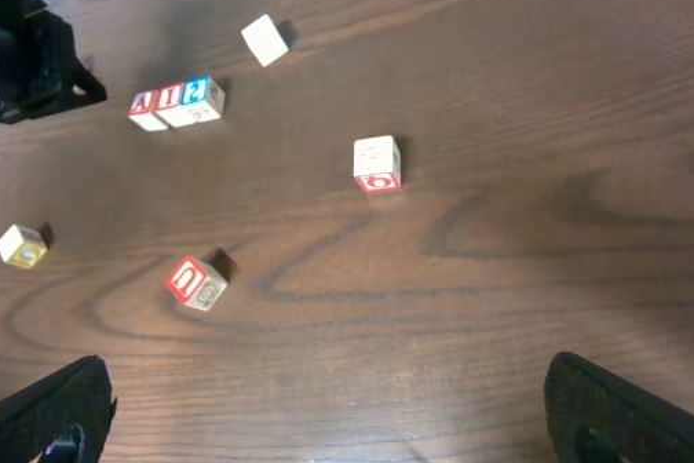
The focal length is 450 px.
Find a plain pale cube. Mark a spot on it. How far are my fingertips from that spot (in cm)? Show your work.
Where the fingertips would meet: at (320, 389), depth ~ 9.5 cm
Plain pale cube: at (265, 42), depth ~ 43.1 cm
Forward = object depth - fingertip depth = 43.1 - 9.5 = 33.6 cm
Right of the fingertips ~ -5.4 cm
Down from the fingertips ~ -21.2 cm
Straight-line distance = sqrt(forward**2 + right**2 + down**2) = sqrt(33.6**2 + (-5.4)**2 + (-21.2)**2) = 40.1 cm
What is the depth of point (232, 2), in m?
0.50
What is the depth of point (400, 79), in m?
0.38
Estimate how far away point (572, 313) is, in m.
0.28
